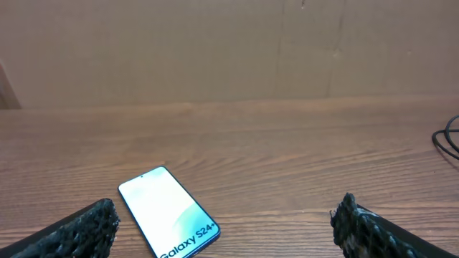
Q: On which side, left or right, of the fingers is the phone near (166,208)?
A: left
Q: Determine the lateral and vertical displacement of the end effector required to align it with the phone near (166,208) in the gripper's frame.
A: left: 3.2 in / down: 5.9 in
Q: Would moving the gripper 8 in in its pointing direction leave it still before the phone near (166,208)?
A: nope
